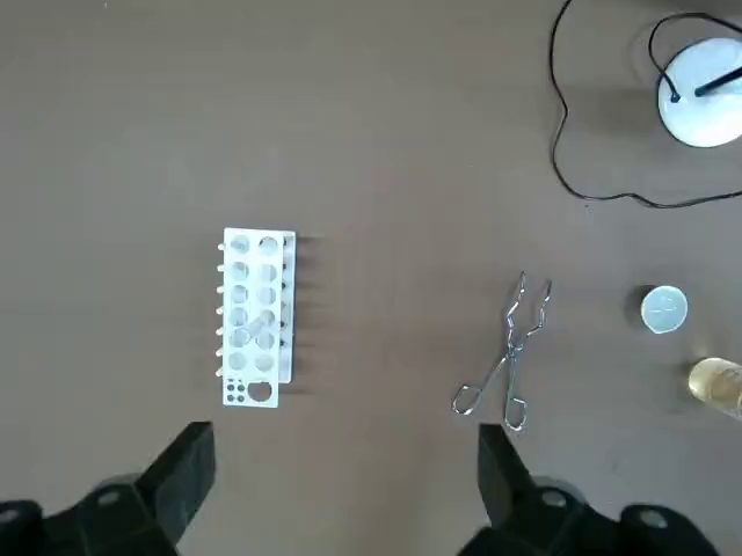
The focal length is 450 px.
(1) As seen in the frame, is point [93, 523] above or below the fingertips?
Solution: below
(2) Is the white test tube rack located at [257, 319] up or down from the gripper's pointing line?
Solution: down
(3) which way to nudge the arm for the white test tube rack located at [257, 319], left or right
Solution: left
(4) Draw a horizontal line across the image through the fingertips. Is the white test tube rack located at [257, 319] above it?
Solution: yes
